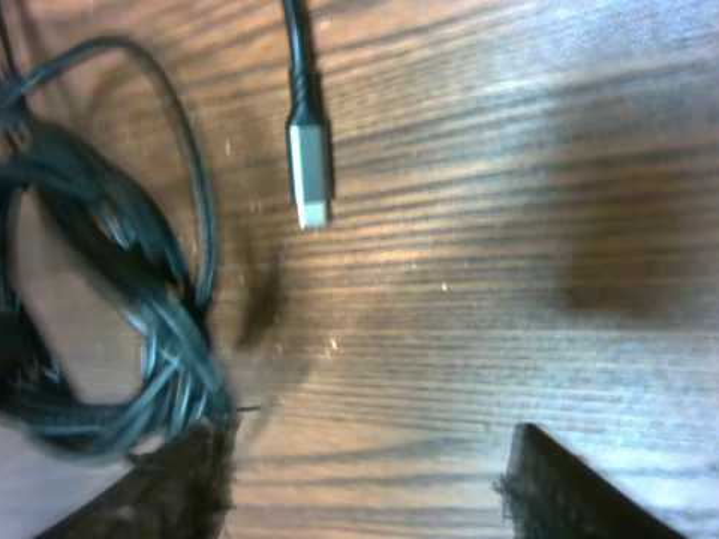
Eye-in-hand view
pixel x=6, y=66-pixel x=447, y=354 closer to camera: pixel x=447, y=354
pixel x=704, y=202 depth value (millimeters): 100
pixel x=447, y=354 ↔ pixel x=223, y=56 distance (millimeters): 109
